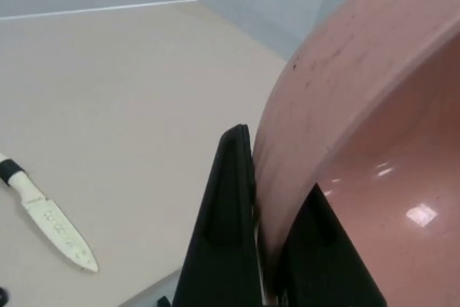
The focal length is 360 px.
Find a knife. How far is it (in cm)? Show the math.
Position in the image: (38, 217)
Endpoints: (32, 218), (52, 201)
Span in the image = √((52 − 32)² + (218 − 201)²) = 26 px
Real span ≈ 2.5 cm
Distance from the camera = focal length × real span ÷ span in the image = 360 × 2.5 ÷ 26 = 34.6 cm
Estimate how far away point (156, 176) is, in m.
0.440
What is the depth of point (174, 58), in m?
0.656
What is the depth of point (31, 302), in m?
0.306
